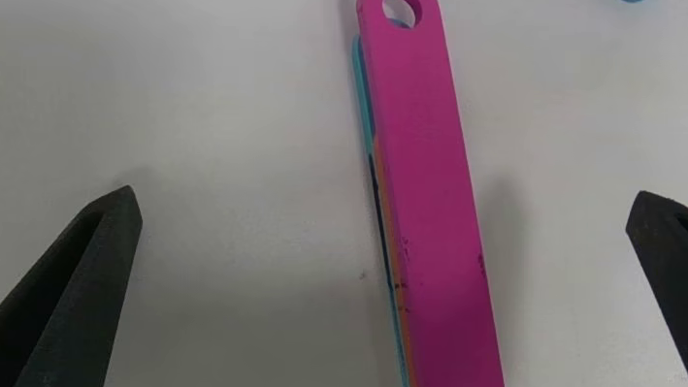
* **how much farther point (416,17) is than point (157,310):** 21 millimeters
* **camera range to point (413,256):** 133 millimeters
* **camera range to point (452,30):** 164 millimeters
* **distance camera to point (239,293):** 133 millimeters
